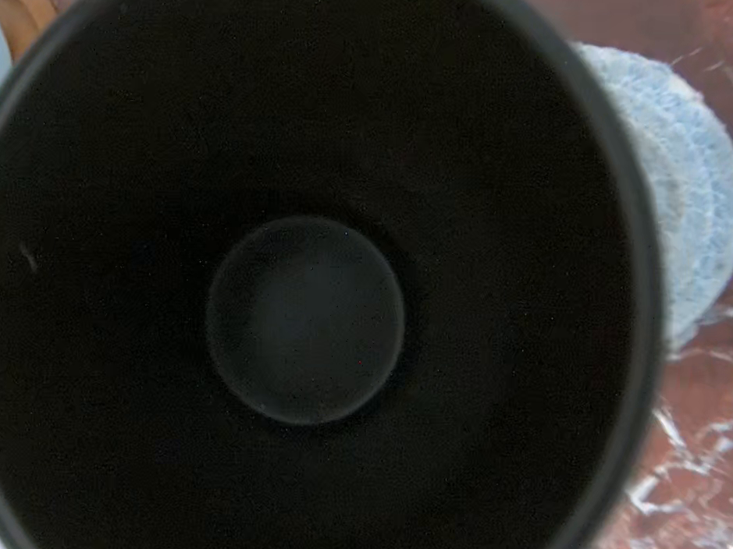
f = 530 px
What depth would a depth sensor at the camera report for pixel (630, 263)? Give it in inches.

2.7

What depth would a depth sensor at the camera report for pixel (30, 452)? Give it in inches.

2.7

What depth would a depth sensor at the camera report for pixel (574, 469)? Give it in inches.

2.8

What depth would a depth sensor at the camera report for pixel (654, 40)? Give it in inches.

8.9

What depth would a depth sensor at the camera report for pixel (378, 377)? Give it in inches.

6.3

